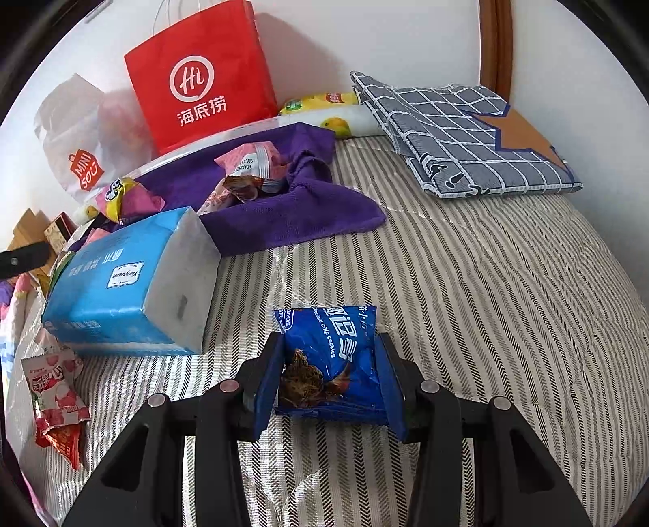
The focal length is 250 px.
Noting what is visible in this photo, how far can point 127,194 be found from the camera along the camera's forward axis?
0.22 metres

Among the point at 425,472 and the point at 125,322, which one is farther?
the point at 125,322

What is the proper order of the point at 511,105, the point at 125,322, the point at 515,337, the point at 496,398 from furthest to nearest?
the point at 511,105
the point at 515,337
the point at 125,322
the point at 496,398

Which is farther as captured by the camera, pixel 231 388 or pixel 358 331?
pixel 358 331

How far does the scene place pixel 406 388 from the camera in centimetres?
7.5

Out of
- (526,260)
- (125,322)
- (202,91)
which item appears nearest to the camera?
(125,322)

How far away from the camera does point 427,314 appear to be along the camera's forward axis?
132 millimetres

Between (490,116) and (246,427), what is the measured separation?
447 mm

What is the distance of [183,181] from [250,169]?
7.96 inches

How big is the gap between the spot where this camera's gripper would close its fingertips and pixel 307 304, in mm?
30

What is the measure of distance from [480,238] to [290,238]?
146mm

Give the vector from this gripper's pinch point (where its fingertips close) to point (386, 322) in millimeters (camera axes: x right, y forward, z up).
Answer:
(30, 4, 11)

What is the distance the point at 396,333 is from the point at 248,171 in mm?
157

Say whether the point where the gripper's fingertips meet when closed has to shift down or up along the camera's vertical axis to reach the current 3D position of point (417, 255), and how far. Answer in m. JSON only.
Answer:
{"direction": "up", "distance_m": 0.050}

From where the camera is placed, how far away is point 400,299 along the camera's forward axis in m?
0.14

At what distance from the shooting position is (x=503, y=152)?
0.21m

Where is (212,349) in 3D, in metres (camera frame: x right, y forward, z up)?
(-0.070, 0.133, -0.044)

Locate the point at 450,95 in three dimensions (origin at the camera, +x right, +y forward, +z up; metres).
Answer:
(0.206, 0.308, 0.310)

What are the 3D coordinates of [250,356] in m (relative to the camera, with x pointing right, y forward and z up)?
(-0.044, 0.130, -0.045)

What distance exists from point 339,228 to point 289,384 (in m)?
0.12

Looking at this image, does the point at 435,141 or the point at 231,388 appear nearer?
the point at 231,388

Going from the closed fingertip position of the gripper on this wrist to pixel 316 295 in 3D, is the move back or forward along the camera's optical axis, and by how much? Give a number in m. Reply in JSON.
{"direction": "forward", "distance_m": 0.021}

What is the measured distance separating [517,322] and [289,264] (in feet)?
0.51

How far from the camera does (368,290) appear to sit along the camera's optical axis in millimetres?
148

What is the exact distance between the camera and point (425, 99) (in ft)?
0.96

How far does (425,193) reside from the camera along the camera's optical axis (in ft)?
0.69

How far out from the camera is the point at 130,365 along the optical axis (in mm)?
127
